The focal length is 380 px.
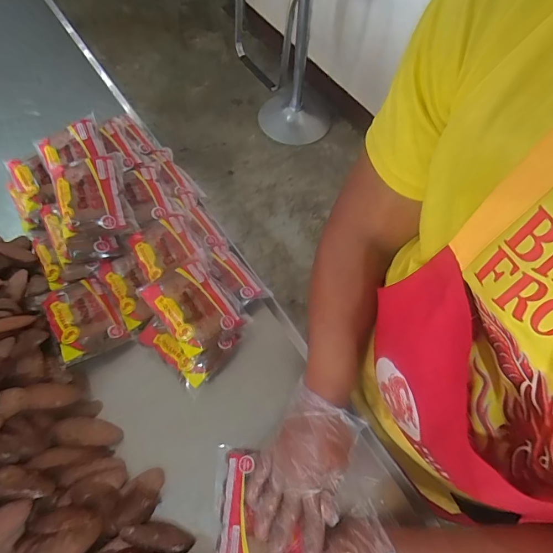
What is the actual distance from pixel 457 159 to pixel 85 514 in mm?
574

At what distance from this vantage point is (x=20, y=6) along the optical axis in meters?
0.89

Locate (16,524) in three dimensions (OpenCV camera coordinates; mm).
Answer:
(-311, 297, 455)

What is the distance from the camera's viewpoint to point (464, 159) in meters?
0.26

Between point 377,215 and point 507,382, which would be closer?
point 507,382

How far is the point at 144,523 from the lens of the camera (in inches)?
20.03

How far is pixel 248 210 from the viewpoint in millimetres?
1803

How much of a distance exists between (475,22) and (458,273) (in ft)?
0.54

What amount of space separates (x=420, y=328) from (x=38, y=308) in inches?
22.82

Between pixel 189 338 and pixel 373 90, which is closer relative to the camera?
pixel 189 338

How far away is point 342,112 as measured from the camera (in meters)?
2.04

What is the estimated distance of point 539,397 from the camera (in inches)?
10.69

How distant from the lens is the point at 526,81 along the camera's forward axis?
0.22m

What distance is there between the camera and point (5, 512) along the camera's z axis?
18.00 inches

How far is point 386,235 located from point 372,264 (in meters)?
0.05

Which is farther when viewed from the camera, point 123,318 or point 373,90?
point 373,90

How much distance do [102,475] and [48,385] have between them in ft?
0.49

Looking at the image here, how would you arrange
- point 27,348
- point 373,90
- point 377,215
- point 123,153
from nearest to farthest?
point 377,215
point 27,348
point 123,153
point 373,90

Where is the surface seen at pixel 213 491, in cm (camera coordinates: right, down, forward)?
(-9.1, 31.0, 54.6)

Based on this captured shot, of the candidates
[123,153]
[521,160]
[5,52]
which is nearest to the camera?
[521,160]

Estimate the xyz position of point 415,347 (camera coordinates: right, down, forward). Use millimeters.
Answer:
(128, 66, 350)

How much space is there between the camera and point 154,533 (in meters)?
0.50

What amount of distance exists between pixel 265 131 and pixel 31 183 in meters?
1.44
